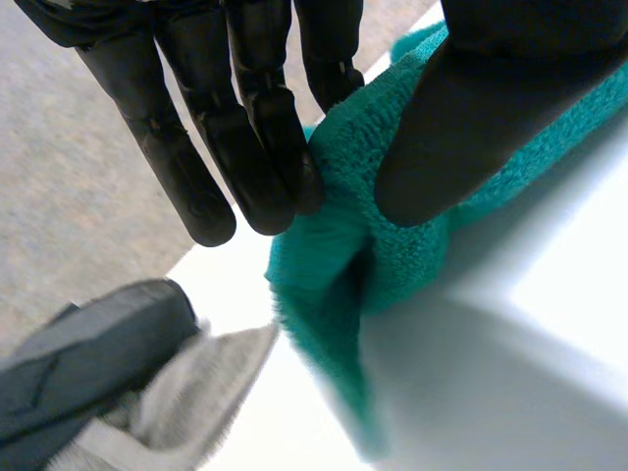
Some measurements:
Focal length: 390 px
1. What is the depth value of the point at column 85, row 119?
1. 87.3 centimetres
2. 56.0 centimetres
2
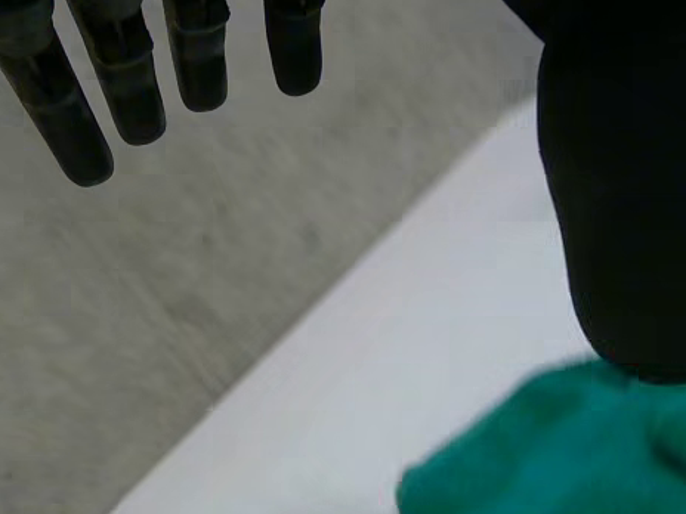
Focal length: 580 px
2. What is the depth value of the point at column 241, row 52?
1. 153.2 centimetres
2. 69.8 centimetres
2
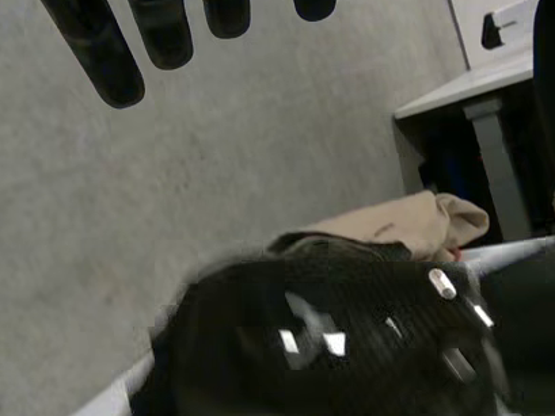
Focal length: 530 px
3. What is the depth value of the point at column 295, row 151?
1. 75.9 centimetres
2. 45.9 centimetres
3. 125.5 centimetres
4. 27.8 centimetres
3
